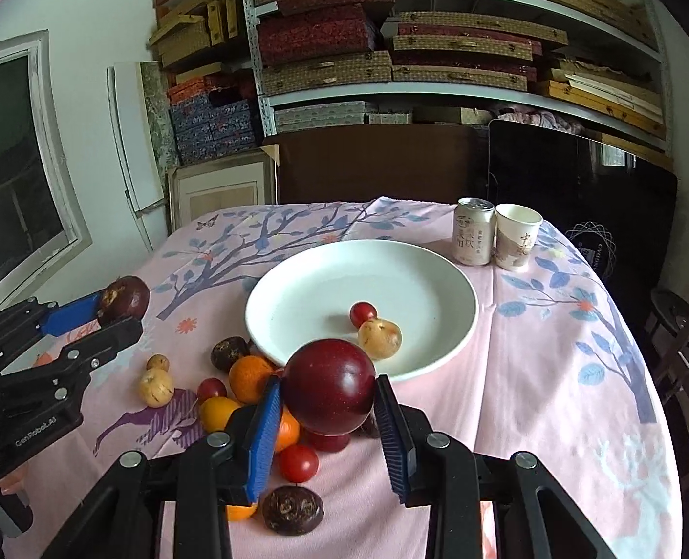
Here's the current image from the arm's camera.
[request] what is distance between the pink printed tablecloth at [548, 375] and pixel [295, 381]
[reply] ~10.0 inches
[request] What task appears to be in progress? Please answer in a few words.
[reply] Sorting produce with robotic grippers.
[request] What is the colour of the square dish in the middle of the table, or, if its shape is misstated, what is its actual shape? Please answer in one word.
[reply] Round
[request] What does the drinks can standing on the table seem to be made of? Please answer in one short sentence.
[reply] The drinks can seems to be made of metal.
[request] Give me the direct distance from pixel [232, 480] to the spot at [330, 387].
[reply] ~2.1 inches
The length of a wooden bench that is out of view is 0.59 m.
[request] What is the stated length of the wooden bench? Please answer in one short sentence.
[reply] The stated length of the wooden bench is 0.59 m.
